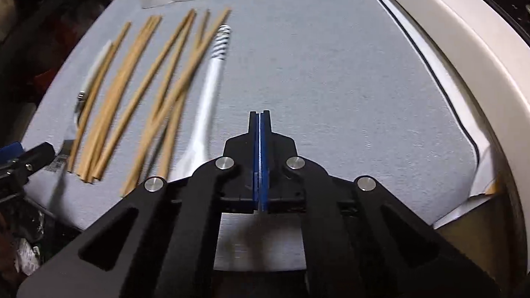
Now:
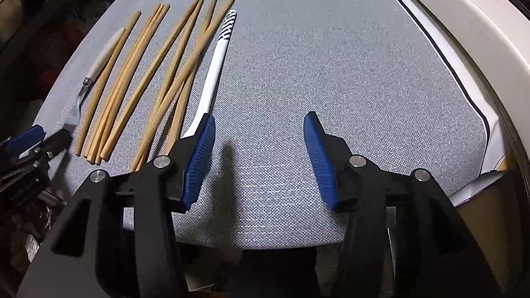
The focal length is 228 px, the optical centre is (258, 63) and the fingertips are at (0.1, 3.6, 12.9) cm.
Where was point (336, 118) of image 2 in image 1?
[327, 147]
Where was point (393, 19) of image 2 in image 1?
[388, 39]
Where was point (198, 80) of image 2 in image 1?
[190, 102]
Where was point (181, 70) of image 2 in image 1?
[173, 89]
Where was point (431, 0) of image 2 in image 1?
[427, 21]
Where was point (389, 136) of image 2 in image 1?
[379, 166]
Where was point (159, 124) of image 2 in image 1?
[151, 145]
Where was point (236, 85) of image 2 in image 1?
[228, 109]
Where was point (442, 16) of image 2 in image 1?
[437, 37]
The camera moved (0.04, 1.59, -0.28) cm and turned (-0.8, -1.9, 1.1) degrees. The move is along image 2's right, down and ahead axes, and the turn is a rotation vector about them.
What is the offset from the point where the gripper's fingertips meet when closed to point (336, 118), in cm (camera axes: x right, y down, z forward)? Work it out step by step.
Match in image 1: (327, 147)
Lens distortion: too large to triangulate
Estimated depth ≈ 13.8 cm
Right of the camera ≈ 5.0 cm
Down from the camera ≈ 3.5 cm
From the fingertips = (right, down, depth) - fingertips = (5.0, 3.5, 13.8) - (0.1, 3.6, 12.9) = (4.9, -0.1, 0.9) cm
Between the fingers? maybe
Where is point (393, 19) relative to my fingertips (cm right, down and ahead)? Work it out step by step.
Match in image 1: (388, 39)
Lens distortion: too large to triangulate
Estimated depth ≈ 20.0 cm
Right of the camera ≈ 13.8 cm
Down from the camera ≈ -4.5 cm
From the fingertips = (right, down, depth) - fingertips = (13.8, -4.5, 20.0) - (0.1, 3.6, 12.9) = (13.7, -8.1, 7.1) cm
Between the fingers? no
